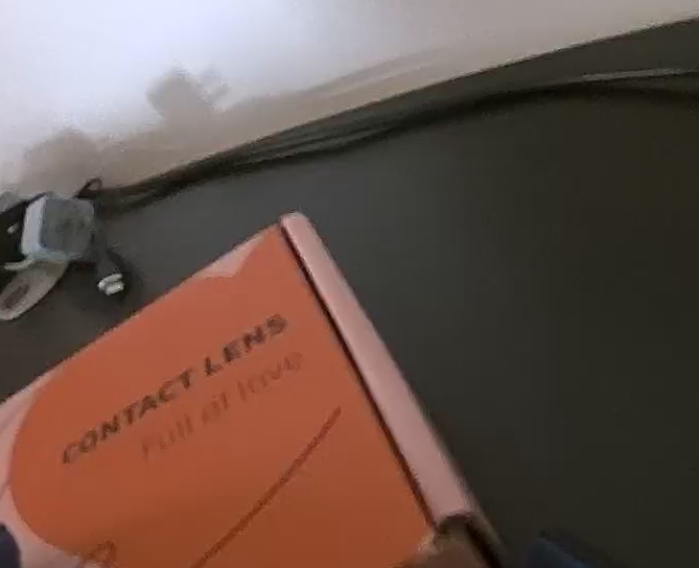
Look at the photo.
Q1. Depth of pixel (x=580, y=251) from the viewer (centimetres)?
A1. 23.1cm

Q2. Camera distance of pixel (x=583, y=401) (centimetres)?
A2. 18.8cm

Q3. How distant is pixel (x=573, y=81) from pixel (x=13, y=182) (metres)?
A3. 0.414m

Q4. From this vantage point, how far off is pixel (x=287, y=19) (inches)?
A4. 15.4in

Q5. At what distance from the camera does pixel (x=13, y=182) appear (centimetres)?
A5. 53.5cm

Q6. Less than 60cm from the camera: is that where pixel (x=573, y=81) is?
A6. yes

